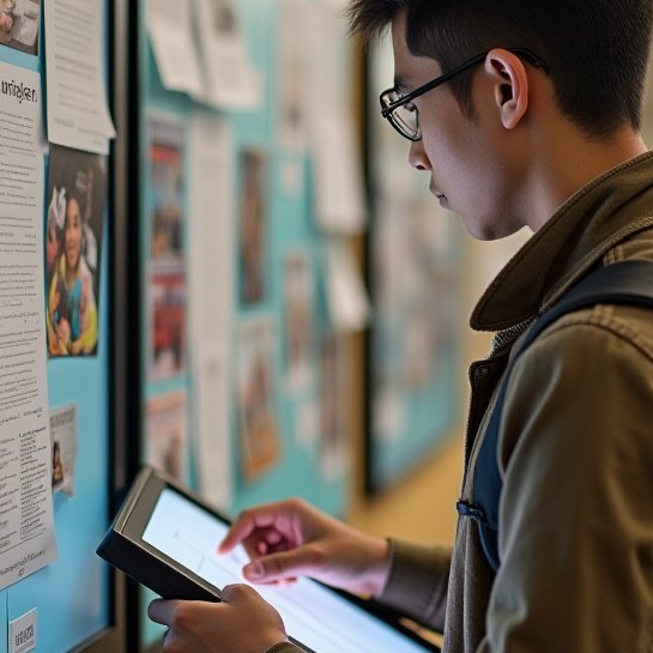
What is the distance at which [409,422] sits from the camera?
327 centimetres

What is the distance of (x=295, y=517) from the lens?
58.6 inches

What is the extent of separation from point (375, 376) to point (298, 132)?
741 mm

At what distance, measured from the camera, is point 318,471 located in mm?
2378

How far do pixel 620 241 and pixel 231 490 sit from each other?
3.11ft

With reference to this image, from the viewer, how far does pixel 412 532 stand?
3.39 meters

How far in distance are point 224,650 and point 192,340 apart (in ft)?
2.23

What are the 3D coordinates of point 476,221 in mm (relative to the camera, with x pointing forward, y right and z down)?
(1198, 134, -94)

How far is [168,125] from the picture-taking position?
5.30 ft

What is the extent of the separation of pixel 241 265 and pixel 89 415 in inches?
23.3

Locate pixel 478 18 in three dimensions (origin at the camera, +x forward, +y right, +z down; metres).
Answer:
(1.14, 0.13, -0.26)

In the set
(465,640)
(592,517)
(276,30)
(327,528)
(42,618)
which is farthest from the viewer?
(276,30)

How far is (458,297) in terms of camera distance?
170 inches

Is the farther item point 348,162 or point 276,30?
point 348,162

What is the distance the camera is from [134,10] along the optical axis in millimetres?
1499

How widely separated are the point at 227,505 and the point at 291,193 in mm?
581

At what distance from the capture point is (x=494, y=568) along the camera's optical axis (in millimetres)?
1068

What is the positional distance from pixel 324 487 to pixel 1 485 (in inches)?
50.7

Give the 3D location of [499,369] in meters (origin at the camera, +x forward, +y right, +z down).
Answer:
(1.13, 0.15, 0.04)

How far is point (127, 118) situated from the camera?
1481 mm

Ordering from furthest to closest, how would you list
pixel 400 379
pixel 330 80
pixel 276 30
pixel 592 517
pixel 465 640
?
pixel 400 379 > pixel 330 80 > pixel 276 30 > pixel 465 640 > pixel 592 517

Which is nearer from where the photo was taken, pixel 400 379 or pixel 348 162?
pixel 348 162

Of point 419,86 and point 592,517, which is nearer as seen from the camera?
point 592,517
